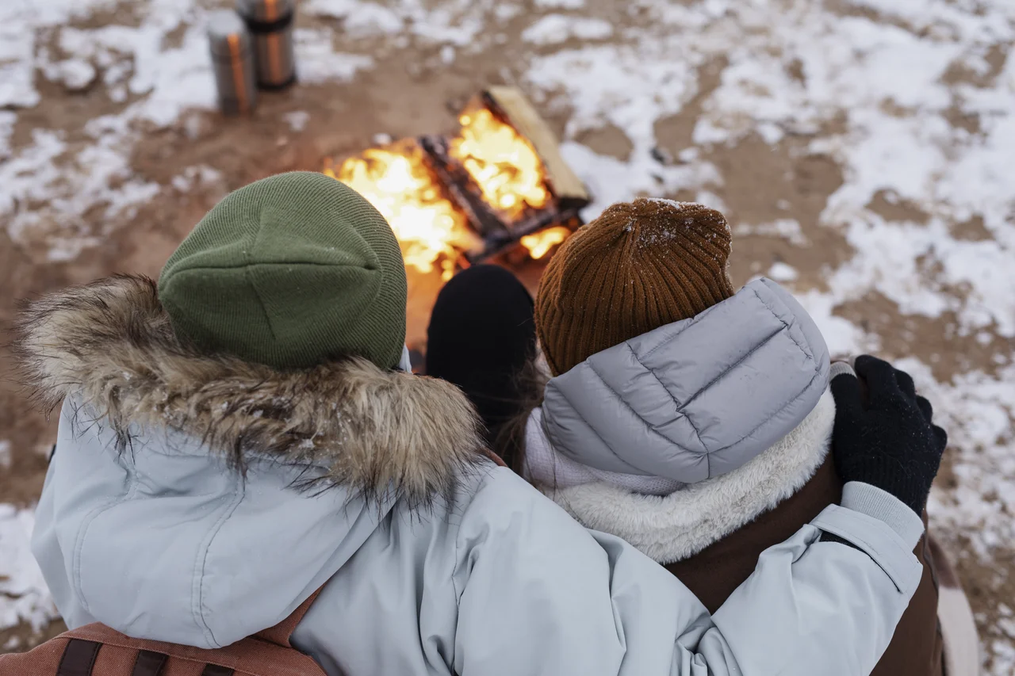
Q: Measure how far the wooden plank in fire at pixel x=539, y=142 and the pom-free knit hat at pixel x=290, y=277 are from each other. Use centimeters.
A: Roughly 84 cm.
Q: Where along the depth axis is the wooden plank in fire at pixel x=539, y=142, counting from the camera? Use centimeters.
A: Looks like 155 cm.
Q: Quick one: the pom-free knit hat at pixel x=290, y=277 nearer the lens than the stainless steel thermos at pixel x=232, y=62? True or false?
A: true
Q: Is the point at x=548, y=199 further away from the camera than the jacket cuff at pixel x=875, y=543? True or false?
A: true
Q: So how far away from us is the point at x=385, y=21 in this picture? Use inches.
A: Roughly 72 in.
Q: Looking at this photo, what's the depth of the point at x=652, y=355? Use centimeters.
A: It's 87 cm away.
